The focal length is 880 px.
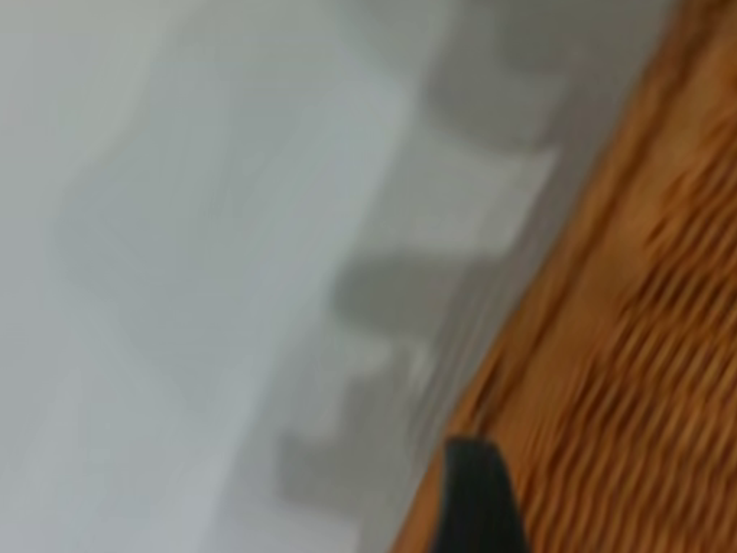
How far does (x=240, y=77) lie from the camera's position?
31.6 cm

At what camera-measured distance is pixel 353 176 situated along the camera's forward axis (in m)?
0.308

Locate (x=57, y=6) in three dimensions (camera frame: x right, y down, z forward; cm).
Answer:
(-11.6, -10.1, 33.3)

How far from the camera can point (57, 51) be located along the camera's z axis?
331mm

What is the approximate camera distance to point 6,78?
0.332m

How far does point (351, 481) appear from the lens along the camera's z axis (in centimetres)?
30.0

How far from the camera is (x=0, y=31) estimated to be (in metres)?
0.335

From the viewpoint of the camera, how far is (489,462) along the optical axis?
0.381ft

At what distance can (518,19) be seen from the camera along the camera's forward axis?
1.007ft

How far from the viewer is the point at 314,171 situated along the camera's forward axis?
31.1 cm

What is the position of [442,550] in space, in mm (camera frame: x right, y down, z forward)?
(8, 30, 95)
